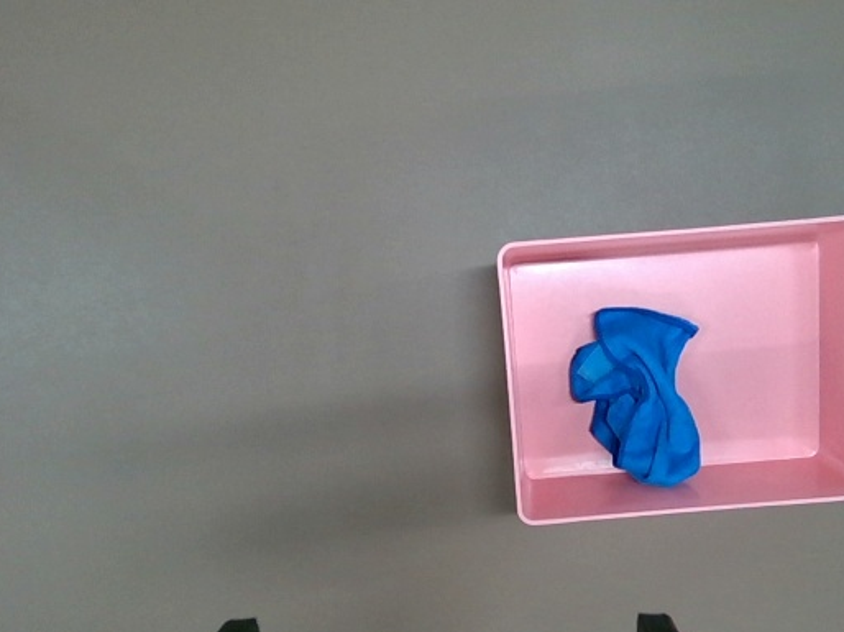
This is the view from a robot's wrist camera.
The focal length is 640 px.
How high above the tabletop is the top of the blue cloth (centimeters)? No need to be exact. about 6 cm
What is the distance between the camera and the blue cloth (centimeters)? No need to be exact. about 59 cm
